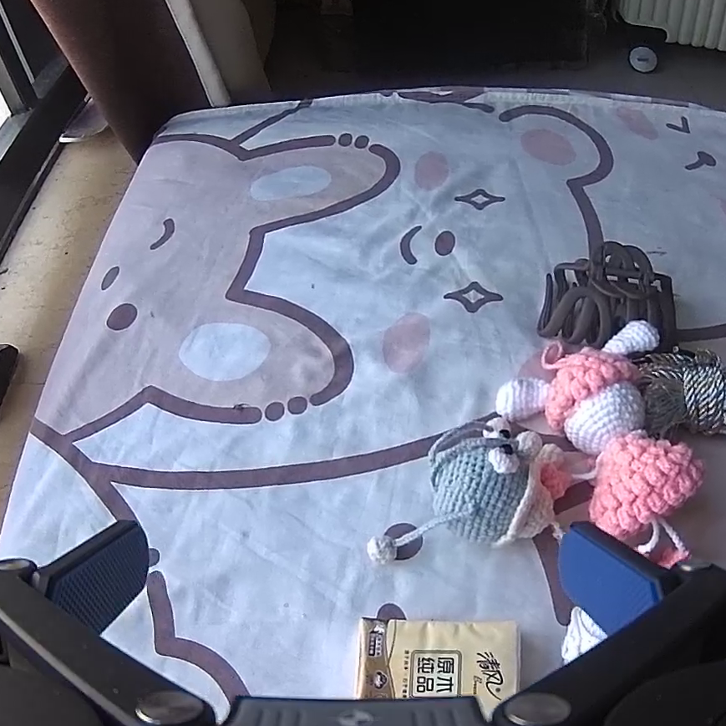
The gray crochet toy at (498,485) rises 5.3 centimeters from the table.
